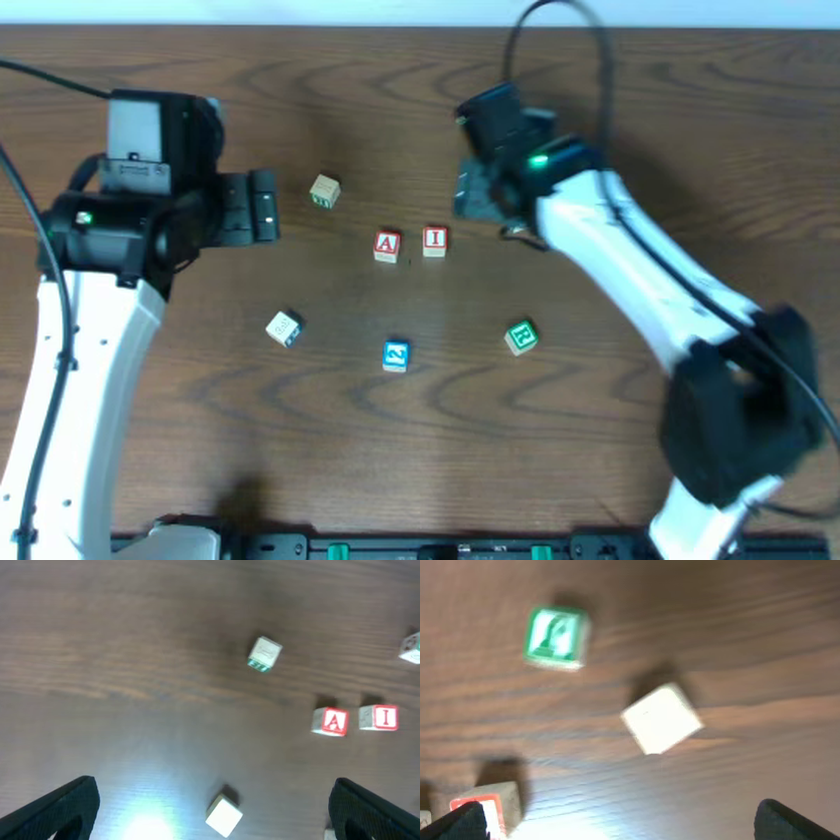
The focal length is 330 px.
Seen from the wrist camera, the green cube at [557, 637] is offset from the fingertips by 0.03 m left.
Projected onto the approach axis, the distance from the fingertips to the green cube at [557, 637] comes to 0.11 m.
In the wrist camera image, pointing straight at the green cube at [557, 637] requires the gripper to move up.
